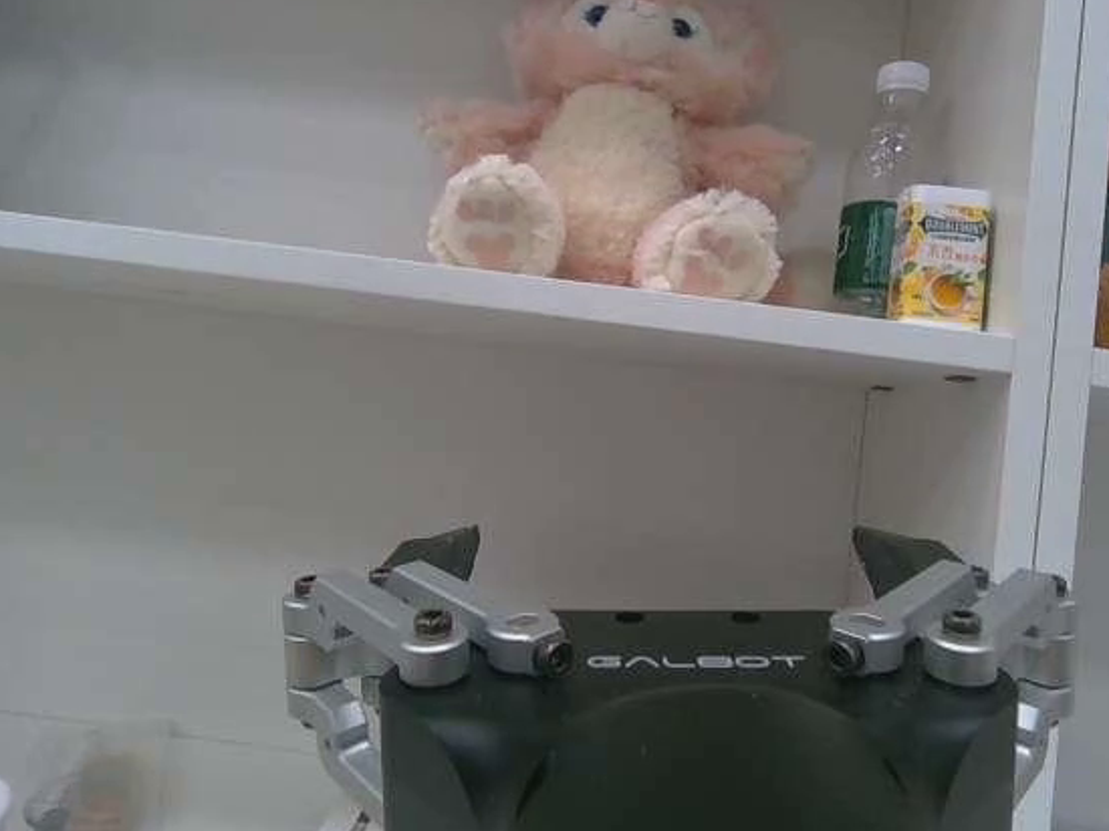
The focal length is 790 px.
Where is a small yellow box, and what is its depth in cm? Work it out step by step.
Location: (942, 222)
Edge pixels: (894, 252), (987, 260)
Span in pixels = √((987 − 894)² + (260 − 252)²) = 93 px
True span ≈ 4.6 cm
Depth = focal length × true span ÷ span in pixels = 790 × 4.6 ÷ 93 = 39.1 cm
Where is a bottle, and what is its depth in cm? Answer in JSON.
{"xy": [878, 172], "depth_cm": 48.2}
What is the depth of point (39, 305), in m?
0.621
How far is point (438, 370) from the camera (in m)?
0.613
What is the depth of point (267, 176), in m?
0.627
